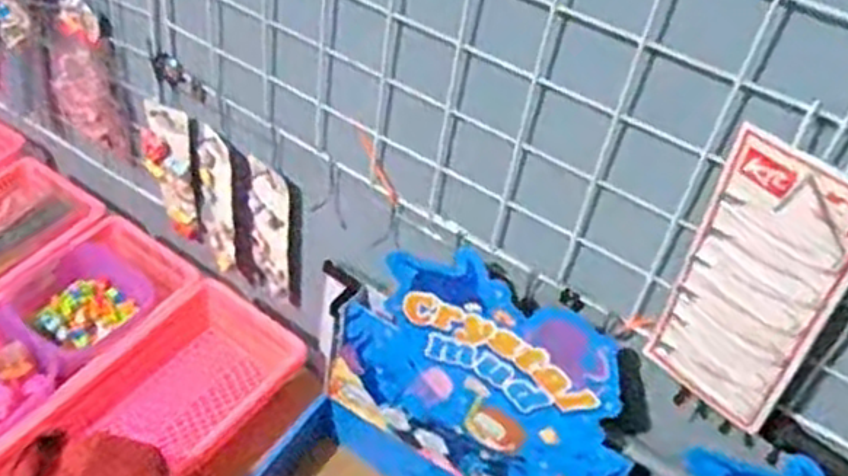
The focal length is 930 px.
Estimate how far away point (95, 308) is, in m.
0.899
